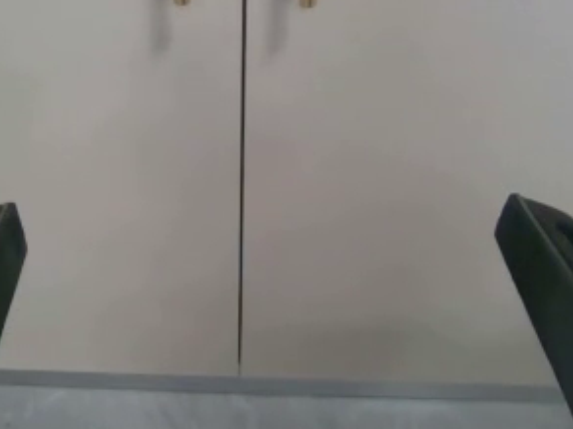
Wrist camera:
the point at x=327, y=128 depth value	0.472m
estimated depth of the point at x=249, y=294	0.577m
depth at the point at x=284, y=28	0.419m
the point at x=205, y=225 range from camera	0.522m
the point at x=294, y=209 vs the point at x=424, y=304 nearer	the point at x=294, y=209
the point at x=65, y=199 z distance from camera	0.497m
